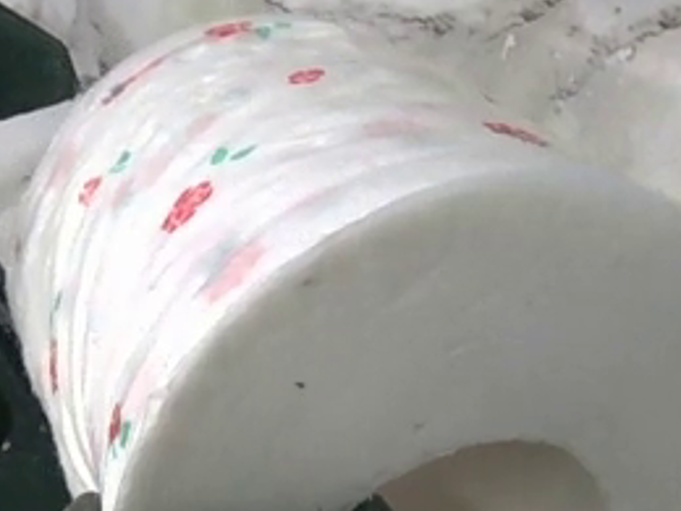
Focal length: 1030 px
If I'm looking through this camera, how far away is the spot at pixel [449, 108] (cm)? 14.7 cm
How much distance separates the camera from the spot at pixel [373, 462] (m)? 0.127 m
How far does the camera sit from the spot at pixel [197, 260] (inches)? 5.1 in
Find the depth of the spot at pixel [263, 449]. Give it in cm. 12.1 cm
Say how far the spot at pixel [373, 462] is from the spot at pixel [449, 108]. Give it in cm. 5.1 cm
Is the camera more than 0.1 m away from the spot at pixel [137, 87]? yes
